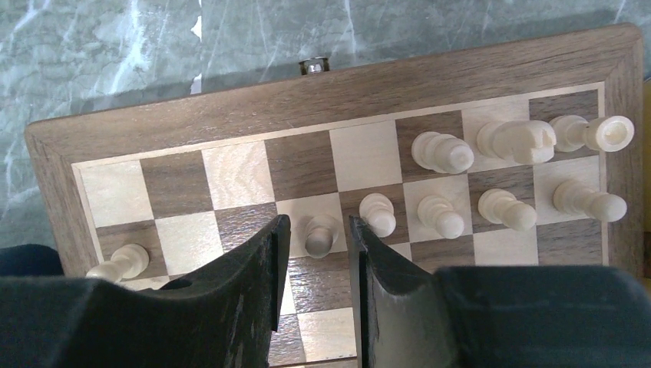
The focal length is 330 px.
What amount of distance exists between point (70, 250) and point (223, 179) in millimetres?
89

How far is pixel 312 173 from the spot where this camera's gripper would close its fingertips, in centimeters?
2.5

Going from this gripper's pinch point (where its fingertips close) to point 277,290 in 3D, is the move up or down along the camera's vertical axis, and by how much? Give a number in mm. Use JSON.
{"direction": "down", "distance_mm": 20}

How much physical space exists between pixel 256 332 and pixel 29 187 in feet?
0.611

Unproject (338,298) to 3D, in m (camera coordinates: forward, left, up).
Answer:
(0.168, -0.003, -0.059)

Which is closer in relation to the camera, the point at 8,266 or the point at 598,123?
the point at 598,123

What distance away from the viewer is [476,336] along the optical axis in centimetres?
3.1

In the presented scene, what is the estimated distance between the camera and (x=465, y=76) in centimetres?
14.9

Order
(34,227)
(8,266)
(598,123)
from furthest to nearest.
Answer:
(34,227) > (8,266) > (598,123)

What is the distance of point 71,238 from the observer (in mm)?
166

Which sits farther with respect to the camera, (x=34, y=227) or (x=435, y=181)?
(x=34, y=227)

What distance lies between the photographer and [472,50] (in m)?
0.148

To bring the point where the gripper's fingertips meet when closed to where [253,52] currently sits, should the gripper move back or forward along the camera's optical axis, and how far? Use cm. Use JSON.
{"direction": "forward", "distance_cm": 2.4}

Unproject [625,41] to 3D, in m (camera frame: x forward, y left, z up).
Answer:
(0.145, -0.130, 0.062)

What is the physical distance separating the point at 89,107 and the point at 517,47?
0.218 meters

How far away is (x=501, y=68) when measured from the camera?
0.149 metres

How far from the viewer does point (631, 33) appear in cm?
14.5

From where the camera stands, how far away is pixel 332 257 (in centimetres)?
16.5

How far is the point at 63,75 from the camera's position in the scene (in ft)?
0.581

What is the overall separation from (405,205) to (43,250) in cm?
20.5

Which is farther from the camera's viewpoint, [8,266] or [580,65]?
[8,266]

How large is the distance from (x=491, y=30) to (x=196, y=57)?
0.504ft

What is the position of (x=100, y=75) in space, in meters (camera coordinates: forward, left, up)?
(0.177, 0.124, 0.057)

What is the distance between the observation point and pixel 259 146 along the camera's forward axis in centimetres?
15.7

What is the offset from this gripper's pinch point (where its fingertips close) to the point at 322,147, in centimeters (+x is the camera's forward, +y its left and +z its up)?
(0.7, -0.1, 3.5)

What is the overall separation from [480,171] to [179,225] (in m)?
0.148

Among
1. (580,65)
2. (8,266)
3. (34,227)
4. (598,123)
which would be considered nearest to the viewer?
(598,123)
